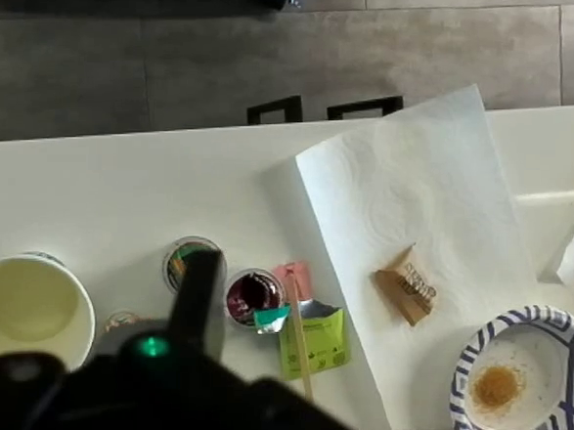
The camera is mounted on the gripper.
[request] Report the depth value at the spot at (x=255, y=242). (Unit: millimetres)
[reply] I'd say 578 mm.
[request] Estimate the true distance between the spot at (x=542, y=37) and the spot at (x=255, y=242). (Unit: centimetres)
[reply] Around 118.6 cm.
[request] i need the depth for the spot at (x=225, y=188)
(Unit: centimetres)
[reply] 56.8 cm from the camera.
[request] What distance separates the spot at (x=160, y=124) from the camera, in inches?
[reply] It's roughly 54.2 in from the lens.
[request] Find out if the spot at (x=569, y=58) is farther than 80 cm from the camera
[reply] Yes.
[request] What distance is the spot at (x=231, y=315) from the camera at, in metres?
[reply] Estimated at 0.539 m.
